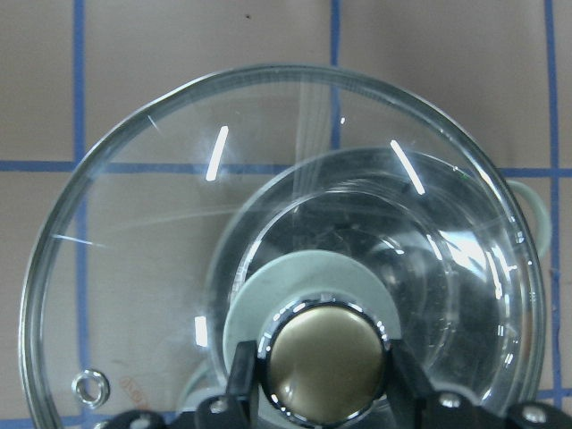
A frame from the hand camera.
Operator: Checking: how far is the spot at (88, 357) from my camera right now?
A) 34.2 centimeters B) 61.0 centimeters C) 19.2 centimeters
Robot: A
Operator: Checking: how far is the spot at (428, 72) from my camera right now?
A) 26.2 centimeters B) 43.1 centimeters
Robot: B
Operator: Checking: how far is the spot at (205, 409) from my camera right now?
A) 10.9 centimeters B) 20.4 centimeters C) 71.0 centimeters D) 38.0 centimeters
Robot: A
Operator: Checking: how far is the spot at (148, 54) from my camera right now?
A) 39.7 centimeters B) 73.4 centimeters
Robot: A
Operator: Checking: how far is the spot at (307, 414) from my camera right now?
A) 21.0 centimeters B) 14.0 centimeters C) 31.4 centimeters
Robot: B
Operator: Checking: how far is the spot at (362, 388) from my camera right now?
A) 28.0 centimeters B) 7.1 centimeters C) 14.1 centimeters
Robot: C
